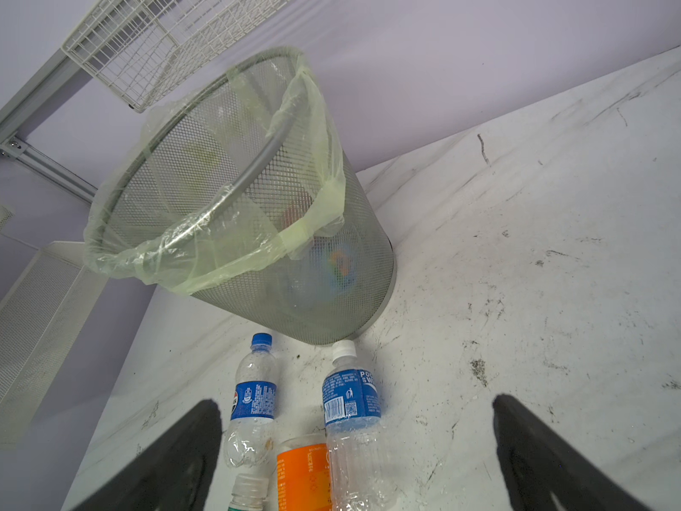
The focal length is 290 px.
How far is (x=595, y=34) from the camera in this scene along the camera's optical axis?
0.390 m

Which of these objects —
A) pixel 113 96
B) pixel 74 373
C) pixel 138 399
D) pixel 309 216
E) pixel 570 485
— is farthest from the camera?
pixel 74 373

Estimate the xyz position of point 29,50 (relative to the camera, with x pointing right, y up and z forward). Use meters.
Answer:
(-0.496, 0.308, 0.473)

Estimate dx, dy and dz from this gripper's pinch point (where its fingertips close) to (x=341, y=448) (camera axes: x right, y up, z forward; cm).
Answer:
(-0.1, -13.8, 20.7)

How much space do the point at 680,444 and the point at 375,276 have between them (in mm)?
298

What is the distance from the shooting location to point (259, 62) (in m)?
0.328

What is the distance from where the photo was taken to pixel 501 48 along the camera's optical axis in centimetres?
41.6

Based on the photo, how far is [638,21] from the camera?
1.228 feet

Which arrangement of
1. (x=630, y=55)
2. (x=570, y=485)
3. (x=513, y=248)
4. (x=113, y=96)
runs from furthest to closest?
(x=113, y=96) → (x=630, y=55) → (x=513, y=248) → (x=570, y=485)

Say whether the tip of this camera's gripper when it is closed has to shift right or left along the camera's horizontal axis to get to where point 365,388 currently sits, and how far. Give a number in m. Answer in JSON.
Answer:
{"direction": "right", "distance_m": 0.026}

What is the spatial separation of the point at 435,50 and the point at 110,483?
0.535 metres

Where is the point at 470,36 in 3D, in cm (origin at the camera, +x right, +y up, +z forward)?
(19.3, 30.4, 40.8)

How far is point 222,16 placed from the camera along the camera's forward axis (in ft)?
1.338

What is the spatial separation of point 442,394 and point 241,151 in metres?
0.395

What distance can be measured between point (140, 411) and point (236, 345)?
0.784ft

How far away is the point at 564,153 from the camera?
38.5cm

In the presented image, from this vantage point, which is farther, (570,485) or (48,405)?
(48,405)

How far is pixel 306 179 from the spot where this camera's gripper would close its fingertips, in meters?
0.170

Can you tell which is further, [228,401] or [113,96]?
[113,96]

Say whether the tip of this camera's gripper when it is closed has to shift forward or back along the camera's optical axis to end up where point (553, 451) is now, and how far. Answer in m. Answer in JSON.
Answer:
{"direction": "back", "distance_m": 0.029}

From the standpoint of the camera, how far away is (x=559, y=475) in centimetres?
6.3

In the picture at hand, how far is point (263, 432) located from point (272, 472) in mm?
53

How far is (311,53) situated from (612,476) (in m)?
0.584

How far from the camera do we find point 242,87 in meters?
0.353

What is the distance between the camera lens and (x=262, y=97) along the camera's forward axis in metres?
0.358

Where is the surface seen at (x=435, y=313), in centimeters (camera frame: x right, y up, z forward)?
(12.5, -7.0, 37.4)

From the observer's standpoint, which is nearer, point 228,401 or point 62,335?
point 228,401
